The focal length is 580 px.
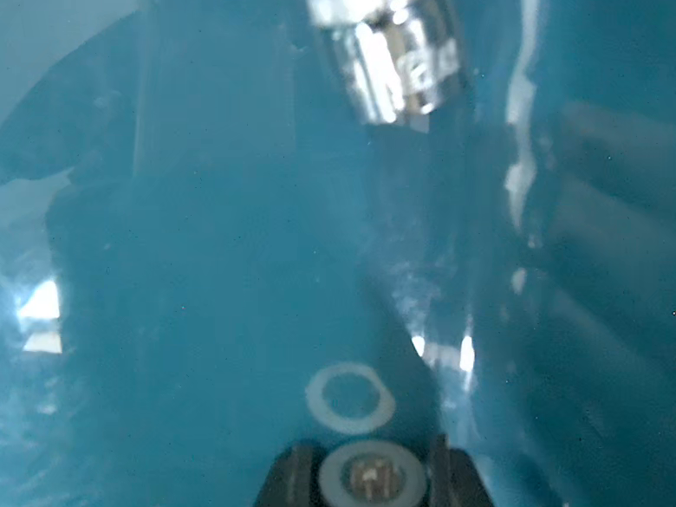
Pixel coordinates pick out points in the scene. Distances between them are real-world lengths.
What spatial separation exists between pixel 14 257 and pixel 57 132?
0.017 metres

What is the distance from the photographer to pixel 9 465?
9.4 centimetres

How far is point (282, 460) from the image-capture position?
0.097 metres

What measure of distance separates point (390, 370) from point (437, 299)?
14 mm

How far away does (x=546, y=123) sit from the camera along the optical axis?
0.077 m

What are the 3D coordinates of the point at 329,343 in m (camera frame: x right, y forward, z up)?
(-0.001, 0.095, -0.012)

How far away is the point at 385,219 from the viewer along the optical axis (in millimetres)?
87

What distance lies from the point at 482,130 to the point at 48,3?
5.9 centimetres

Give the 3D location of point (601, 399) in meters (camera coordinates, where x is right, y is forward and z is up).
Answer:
(0.035, 0.080, -0.018)

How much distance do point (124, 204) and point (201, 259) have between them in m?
0.013

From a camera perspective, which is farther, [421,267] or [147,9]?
[421,267]

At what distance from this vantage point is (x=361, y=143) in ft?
0.268

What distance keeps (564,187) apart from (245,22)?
1.86 inches

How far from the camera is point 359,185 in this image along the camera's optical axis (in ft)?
0.277

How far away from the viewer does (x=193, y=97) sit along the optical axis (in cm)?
7.6

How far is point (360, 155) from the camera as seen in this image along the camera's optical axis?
83 millimetres

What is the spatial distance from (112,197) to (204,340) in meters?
0.024

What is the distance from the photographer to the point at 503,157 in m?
0.084

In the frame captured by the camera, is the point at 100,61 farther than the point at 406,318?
No

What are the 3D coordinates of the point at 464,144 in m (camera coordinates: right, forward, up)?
(0.019, 0.083, 0.015)
